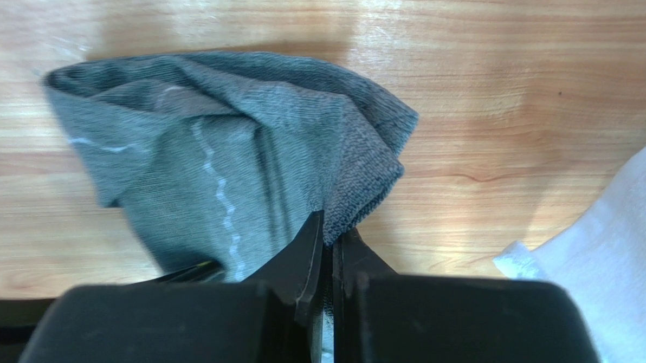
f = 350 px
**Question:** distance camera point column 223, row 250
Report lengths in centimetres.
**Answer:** Approximately 20.6 centimetres.

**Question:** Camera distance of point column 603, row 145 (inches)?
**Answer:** Around 7.4 inches.

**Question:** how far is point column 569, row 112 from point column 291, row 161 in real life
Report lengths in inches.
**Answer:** Just about 5.7 inches.

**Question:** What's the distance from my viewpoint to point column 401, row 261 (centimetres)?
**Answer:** Approximately 23.3 centimetres.

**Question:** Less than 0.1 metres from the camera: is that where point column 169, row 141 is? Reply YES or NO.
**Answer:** NO

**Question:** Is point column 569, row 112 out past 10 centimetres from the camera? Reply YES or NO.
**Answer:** YES

